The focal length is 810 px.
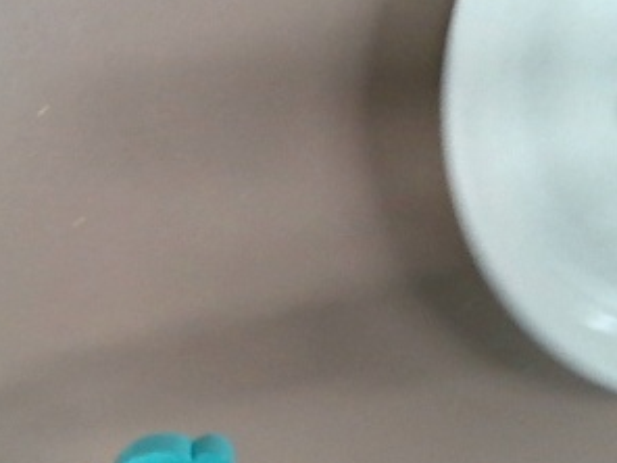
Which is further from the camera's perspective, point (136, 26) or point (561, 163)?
point (561, 163)

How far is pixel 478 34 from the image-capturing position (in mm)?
214

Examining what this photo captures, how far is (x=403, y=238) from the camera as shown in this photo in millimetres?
247

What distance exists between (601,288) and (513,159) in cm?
5.1

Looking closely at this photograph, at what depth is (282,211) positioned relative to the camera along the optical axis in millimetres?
239

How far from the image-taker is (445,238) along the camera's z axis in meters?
0.250

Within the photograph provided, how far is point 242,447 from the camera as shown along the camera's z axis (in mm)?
261

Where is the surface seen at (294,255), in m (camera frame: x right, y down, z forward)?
(-0.005, 0.007, 0.244)

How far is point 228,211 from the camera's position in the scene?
0.236 meters

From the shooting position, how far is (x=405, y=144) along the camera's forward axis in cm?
23.8

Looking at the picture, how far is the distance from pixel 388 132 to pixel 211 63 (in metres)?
0.055

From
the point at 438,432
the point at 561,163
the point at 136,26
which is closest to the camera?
the point at 136,26

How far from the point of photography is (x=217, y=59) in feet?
0.731

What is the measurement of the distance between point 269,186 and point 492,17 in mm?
76

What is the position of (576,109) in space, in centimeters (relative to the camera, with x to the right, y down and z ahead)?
(7.5, -3.5, 23.7)

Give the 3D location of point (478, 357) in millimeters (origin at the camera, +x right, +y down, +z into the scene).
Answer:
(54, 40, 264)

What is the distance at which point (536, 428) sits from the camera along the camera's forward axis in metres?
0.276

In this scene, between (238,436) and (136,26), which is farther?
(238,436)

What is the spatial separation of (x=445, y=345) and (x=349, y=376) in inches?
1.25

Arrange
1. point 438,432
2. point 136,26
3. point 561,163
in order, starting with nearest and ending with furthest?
1. point 136,26
2. point 561,163
3. point 438,432

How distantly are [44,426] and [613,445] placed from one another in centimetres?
18.9

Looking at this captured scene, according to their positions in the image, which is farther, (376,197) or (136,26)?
(376,197)

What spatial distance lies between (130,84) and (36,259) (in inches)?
2.31
